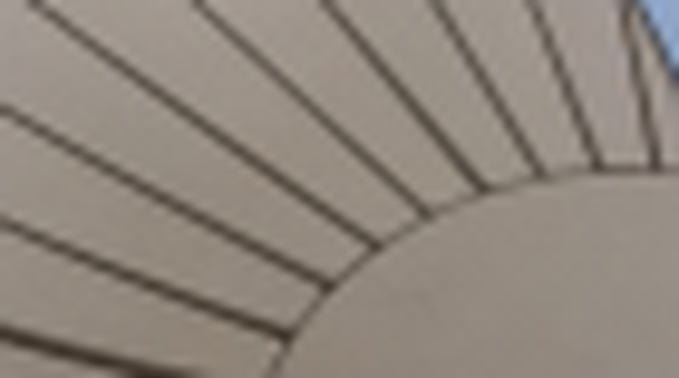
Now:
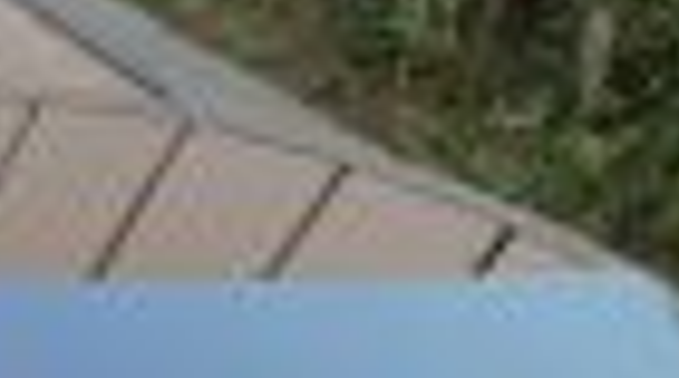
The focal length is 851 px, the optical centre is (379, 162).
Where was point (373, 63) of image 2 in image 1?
out of view
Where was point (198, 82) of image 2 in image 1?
out of view
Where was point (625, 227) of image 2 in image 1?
out of view
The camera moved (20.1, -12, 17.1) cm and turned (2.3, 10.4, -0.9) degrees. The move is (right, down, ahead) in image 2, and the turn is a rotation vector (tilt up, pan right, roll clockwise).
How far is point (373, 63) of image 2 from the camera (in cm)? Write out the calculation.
In image 1: out of view, so can't triangulate
Estimated depth ≈ 171.5 cm
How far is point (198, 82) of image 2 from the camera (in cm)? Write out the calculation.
In image 1: out of view, so can't triangulate
Estimated depth ≈ 167.6 cm
